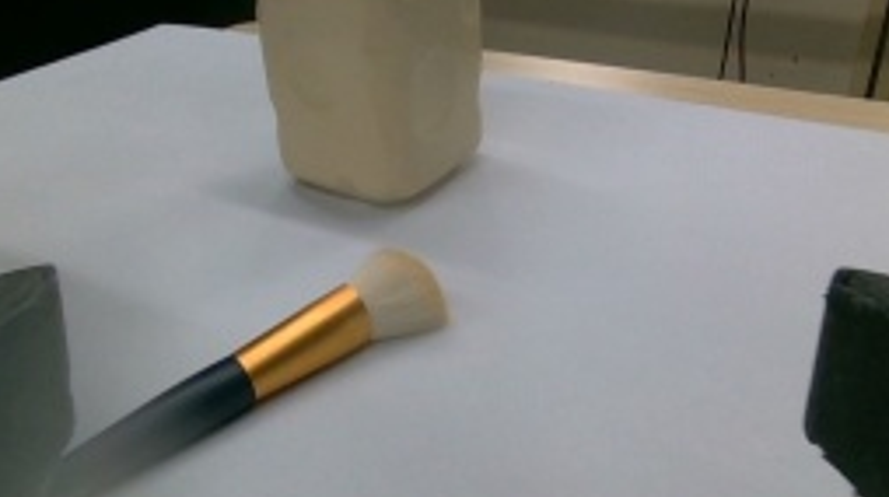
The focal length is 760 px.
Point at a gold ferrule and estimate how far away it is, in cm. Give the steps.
Pixel: (323, 334)
Endpoints: (246, 373), (366, 309)
Span in the image = sqrt((366 - 246)**2 + (373 - 309)**2) = 136 px
Physical span ~ 4.5 cm
Depth = focal length * physical span / span in the image = 760 * 4.5 / 136 = 25.1 cm
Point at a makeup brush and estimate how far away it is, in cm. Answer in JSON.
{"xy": [386, 302], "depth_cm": 25.7}
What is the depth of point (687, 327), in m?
0.258
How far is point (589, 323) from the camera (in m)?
0.264
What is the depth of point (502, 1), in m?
1.649
